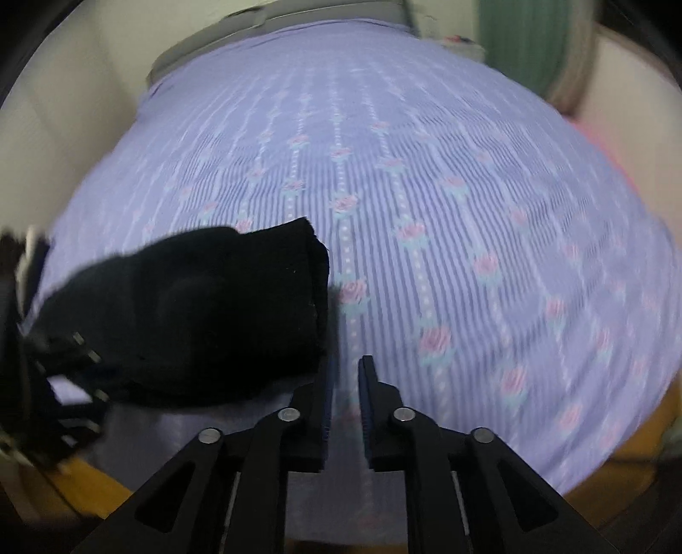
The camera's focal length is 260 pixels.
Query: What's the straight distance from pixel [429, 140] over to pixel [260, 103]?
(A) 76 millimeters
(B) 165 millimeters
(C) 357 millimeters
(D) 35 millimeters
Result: (C)
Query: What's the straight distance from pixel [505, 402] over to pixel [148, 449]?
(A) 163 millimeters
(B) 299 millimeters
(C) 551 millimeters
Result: (B)
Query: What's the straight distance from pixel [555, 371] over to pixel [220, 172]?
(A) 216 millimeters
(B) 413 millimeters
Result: (B)
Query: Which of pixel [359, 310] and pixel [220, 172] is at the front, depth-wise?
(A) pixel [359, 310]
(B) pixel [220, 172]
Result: (A)
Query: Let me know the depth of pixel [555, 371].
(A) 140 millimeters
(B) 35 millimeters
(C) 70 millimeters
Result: (A)
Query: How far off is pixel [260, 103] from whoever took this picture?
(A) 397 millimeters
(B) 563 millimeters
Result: (A)
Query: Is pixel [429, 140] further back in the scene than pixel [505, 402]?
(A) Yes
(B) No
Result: (A)
